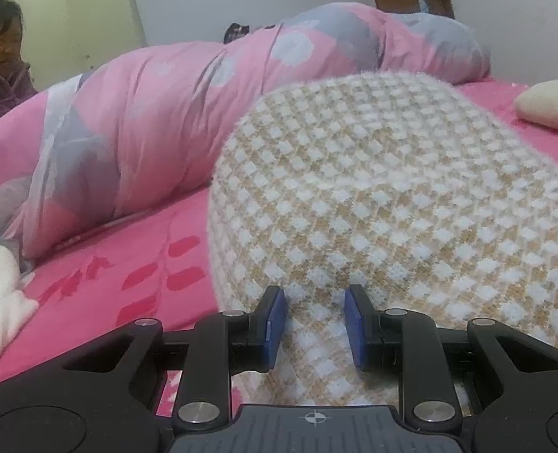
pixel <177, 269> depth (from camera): 45 centimetres
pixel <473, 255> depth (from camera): 13 centimetres
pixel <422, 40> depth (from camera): 86 centimetres
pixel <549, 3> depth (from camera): 113 centimetres
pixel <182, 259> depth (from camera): 47 centimetres
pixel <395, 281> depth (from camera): 14 centimetres
